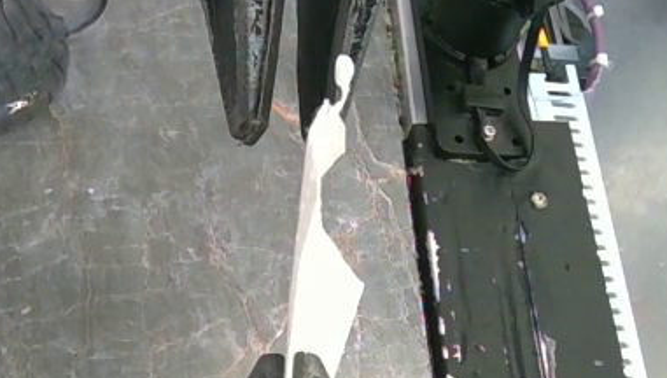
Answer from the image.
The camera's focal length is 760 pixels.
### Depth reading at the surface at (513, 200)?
495 millimetres

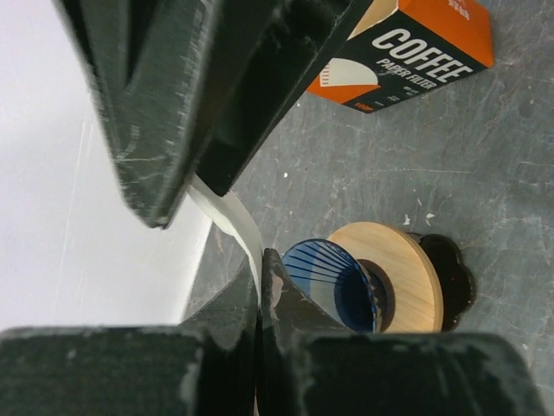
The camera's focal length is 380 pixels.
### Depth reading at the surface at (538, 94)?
293 millimetres

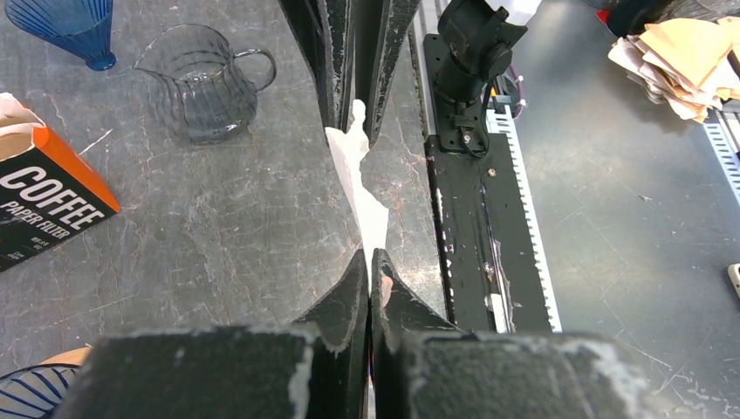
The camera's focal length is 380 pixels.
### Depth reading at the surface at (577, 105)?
565 millimetres

